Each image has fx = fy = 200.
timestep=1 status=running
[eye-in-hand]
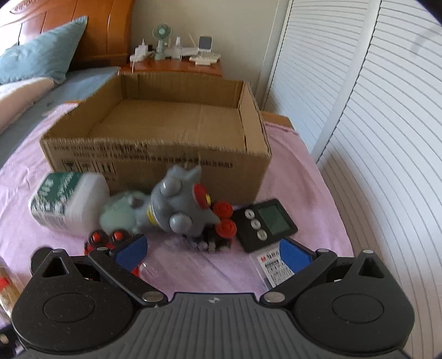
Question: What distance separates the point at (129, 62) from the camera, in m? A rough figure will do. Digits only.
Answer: 0.87

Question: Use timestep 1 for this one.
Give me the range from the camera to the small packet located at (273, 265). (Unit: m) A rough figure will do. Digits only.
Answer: 0.18

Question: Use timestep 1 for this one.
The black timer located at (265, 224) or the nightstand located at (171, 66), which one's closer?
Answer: black timer

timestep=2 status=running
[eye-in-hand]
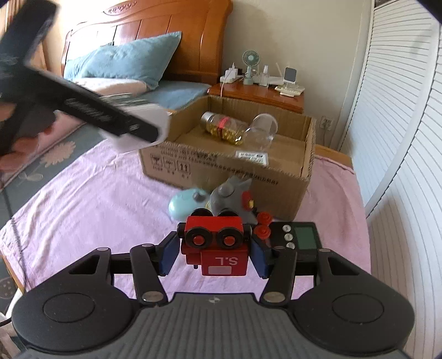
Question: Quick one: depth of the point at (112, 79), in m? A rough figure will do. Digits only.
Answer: 0.90

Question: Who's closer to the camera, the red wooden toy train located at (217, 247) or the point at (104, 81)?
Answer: red wooden toy train located at (217, 247)

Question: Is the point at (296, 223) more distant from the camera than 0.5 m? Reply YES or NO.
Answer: NO

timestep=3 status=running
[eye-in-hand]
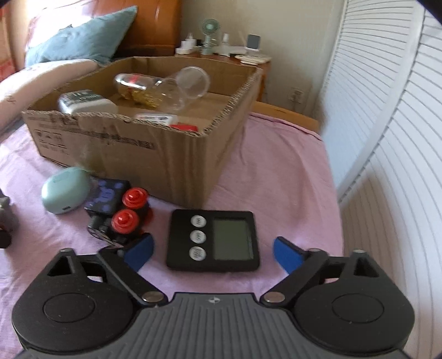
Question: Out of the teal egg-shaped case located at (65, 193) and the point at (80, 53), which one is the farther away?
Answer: point at (80, 53)

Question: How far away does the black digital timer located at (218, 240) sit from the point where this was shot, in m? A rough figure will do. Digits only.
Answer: 0.15

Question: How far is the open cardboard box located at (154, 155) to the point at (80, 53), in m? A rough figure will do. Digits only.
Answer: 1.08

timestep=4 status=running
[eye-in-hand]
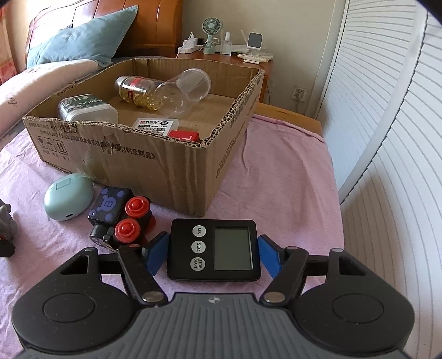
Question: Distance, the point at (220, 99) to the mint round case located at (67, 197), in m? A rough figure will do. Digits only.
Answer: 0.27

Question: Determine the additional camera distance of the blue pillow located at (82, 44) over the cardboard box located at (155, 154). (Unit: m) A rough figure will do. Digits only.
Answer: 0.56

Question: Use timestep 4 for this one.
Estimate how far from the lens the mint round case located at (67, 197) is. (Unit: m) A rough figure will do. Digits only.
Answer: 0.16

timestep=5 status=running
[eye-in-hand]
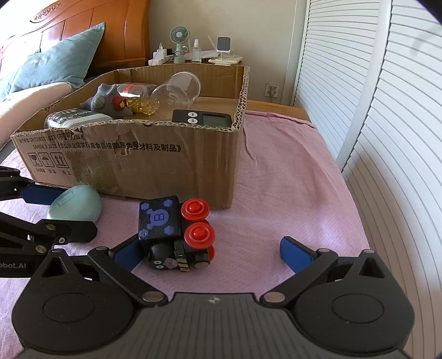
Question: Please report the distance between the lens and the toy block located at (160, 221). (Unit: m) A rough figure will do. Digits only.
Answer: 0.13

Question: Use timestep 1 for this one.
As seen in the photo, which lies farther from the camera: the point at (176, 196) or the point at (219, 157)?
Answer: point at (219, 157)

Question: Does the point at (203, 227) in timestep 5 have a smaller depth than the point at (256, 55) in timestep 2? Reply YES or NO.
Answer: YES

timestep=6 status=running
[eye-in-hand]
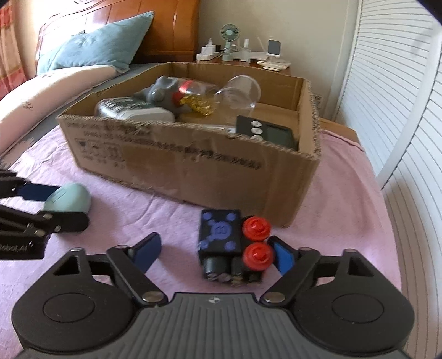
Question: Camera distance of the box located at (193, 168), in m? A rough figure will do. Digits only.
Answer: 0.15

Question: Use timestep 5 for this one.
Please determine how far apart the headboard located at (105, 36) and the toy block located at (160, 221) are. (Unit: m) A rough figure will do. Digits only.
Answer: 1.21

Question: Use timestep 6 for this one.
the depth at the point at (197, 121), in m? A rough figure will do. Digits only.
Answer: 0.26

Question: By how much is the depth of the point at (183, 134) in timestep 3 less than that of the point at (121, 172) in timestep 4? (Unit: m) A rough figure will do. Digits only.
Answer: 0.04

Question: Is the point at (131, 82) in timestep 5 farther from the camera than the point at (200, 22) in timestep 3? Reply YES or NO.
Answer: NO

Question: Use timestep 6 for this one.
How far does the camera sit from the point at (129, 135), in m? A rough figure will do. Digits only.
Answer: 0.15

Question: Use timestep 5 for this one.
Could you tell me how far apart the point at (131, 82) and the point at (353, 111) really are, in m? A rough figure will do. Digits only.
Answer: 0.59

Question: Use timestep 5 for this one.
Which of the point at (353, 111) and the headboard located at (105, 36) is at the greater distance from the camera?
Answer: headboard located at (105, 36)

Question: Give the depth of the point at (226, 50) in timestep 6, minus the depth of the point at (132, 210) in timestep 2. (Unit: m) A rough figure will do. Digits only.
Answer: 0.59

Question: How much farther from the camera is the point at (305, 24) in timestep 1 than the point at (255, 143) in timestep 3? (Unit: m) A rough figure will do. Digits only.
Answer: 0.38

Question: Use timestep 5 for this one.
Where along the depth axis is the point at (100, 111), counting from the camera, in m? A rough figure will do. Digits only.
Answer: 0.21

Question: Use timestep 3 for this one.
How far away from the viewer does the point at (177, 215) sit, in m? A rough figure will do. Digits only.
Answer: 0.16

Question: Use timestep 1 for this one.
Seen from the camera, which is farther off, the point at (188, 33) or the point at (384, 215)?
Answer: point at (188, 33)

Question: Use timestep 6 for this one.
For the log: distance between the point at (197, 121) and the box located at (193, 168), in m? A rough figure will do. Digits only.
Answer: 0.14

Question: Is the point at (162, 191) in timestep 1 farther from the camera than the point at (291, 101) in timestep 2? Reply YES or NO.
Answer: NO

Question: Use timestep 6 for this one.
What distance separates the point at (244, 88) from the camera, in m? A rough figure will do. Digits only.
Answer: 0.26

